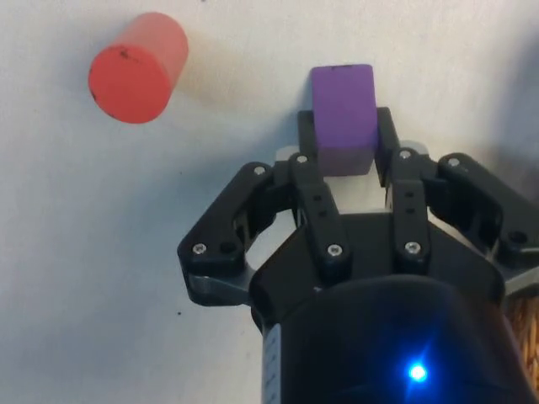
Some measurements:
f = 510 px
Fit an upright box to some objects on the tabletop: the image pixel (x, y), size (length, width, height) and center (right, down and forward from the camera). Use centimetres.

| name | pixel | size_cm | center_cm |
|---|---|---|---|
| red cylinder | [133, 80] | [2.9, 2.7, 6.1] | [-5.0, -5.7, 20.9] |

